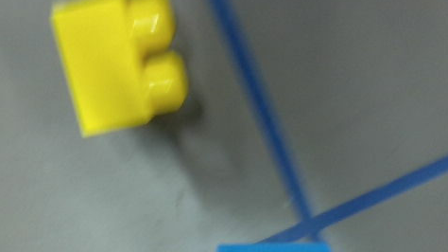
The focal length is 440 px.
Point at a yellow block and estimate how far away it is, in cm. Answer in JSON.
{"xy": [113, 36], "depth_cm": 24.0}
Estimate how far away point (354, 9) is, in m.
0.271
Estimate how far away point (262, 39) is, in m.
0.277
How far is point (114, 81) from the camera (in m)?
0.245
